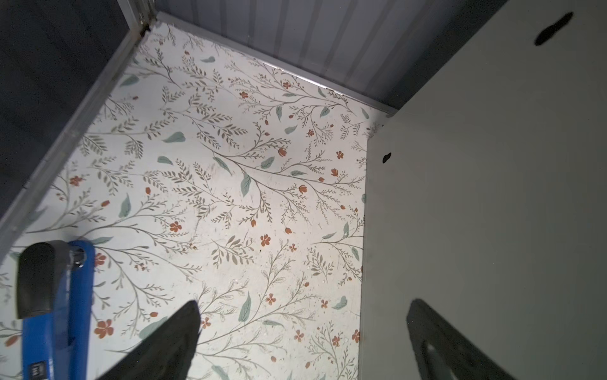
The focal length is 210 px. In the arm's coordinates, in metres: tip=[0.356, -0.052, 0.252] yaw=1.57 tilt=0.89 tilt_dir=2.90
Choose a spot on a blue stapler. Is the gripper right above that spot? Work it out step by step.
Blue stapler: pixel (59, 313)
Spot straight below the gripper: (254, 293)
Gap right in the image ≈ -0.197 m
Gap up in the image ≈ -0.012 m
Image right, in the arm's axes = (cos(yaw), sin(yaw)) = (cos(1.57), sin(1.57)) = (0.001, 1.000)
Image up, in the arm's axes = (-sin(yaw), cos(yaw)) = (-1.000, 0.001)
Move = gap right · image right + gap up · image up = -0.197 · (0.001, 1.000) + (-0.012) · (-1.000, 0.001) = (0.012, -0.197) m
Target = tip + move = (0.356, -0.052) + (0.012, -0.197) = (0.368, -0.249) m
Distance to move = √(0.012² + (-0.197)²) = 0.197 m
Lined up (within 0.02 m)? 0.197 ≥ 0.02, so no
